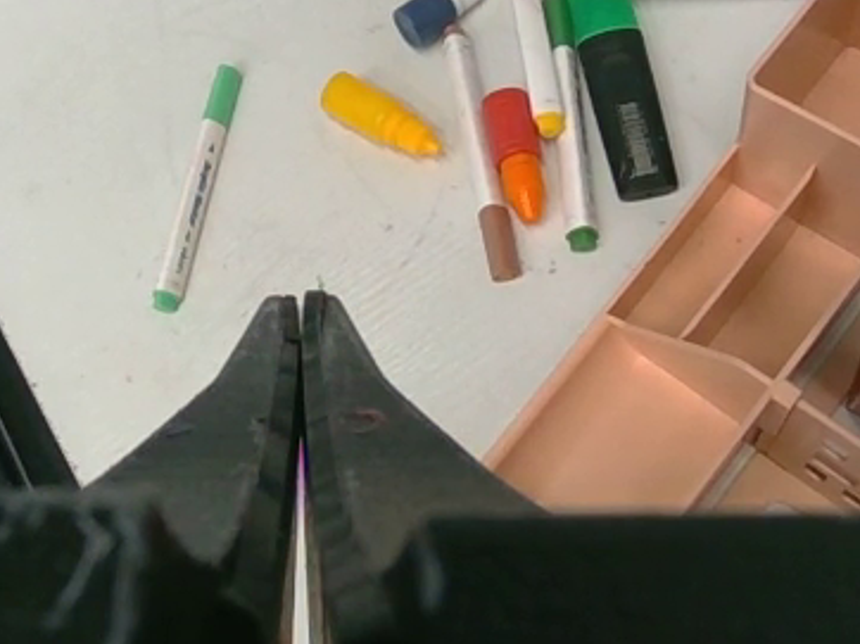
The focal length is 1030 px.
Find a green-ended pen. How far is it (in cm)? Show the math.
Position in the image: (200, 181)
Edges: (165, 309), (232, 66)
Size in pixels = √((232 − 165)² + (309 − 66)²) = 252 px
Real size ≈ 12.2 cm
Distance from the camera = focal length × real size ÷ size in pixels = 1030 × 12.2 ÷ 252 = 49.9 cm
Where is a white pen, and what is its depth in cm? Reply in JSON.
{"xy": [542, 86], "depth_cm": 43.8}
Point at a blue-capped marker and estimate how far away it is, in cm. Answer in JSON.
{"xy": [431, 10], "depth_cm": 46.5}
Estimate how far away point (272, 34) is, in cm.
50.6
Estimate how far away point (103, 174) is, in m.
0.501
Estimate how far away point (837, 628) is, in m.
0.031
